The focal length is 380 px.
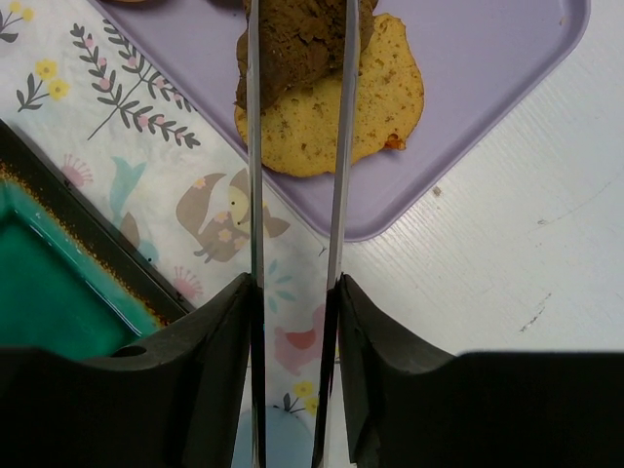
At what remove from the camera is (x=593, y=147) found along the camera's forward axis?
0.815 feet

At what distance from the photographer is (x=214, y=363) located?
8.5 centimetres

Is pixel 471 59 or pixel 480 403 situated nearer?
pixel 480 403

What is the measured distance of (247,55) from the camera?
19.4 cm

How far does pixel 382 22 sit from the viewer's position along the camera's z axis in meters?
0.218

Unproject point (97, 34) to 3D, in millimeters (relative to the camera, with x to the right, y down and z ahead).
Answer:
(-142, -135, 249)

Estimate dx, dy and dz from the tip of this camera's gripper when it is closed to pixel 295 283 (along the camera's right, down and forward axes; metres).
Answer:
(-0.005, 0.013, 0.112)

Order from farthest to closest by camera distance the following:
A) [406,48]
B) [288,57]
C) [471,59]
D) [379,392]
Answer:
[471,59] → [406,48] → [288,57] → [379,392]

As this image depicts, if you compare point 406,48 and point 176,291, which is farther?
point 176,291

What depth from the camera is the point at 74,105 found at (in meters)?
0.254

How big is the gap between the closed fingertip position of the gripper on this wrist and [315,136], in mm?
109

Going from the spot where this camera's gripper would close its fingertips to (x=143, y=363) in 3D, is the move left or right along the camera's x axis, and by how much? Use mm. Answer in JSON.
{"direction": "left", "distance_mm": 22}

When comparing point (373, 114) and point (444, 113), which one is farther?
point (444, 113)

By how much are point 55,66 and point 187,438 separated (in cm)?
28.0

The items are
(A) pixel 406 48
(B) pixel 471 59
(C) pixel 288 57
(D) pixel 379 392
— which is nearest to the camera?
(D) pixel 379 392

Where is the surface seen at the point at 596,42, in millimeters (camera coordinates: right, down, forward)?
(181, -126, 241)

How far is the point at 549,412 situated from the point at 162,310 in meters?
0.247

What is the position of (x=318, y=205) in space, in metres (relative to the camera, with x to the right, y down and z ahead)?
(0.004, -0.023, 0.253)

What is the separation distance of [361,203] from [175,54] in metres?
0.155

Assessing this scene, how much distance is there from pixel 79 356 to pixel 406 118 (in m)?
0.267

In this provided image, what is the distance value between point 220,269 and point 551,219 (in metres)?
0.226

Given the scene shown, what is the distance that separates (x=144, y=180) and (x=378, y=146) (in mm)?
156

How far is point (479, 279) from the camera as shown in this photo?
259 millimetres

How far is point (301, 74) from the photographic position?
19.8 cm

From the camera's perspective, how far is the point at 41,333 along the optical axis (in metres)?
0.260

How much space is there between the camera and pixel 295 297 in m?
0.262

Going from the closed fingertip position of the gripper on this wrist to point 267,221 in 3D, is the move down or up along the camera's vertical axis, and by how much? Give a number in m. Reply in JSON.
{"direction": "up", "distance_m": 0.029}
